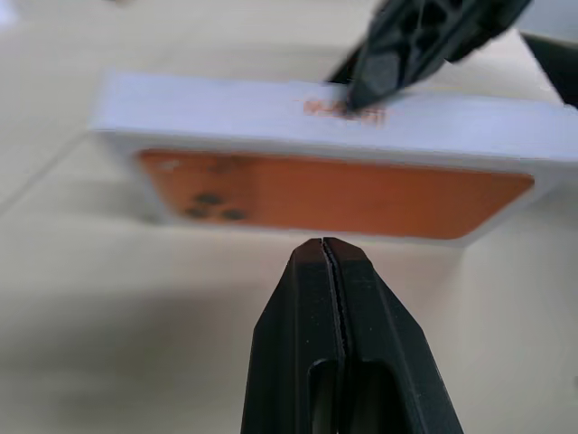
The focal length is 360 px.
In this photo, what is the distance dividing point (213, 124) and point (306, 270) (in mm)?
80

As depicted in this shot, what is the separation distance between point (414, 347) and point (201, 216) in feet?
0.479

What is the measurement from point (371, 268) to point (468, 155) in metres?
0.082

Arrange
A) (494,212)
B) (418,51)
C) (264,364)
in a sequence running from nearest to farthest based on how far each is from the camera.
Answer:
(264,364), (418,51), (494,212)

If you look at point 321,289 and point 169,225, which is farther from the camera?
point 169,225

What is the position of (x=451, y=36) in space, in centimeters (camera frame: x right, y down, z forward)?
(5.9, -6.6, 12.7)

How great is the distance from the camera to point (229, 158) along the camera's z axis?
0.459 feet

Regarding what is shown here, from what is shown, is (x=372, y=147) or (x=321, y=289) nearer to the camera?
(x=321, y=289)

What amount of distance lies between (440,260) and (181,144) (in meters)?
0.147

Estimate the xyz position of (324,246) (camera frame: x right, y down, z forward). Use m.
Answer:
(0.008, 0.007, 0.085)

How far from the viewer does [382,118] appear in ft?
0.445

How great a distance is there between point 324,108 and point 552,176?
0.309ft

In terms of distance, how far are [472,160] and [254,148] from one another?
0.269ft

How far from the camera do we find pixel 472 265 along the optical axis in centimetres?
19.4

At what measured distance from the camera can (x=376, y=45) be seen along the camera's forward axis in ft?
0.406

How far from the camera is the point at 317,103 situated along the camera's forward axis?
138 mm

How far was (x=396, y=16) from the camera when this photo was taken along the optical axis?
12.4 centimetres

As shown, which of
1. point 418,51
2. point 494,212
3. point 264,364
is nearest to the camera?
point 264,364

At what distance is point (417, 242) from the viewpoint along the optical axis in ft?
0.659

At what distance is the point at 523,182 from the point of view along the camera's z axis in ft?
0.466

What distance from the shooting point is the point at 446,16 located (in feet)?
0.413

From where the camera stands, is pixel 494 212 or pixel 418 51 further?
pixel 494 212

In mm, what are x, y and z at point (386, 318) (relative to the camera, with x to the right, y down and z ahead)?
(17, 18, 63)
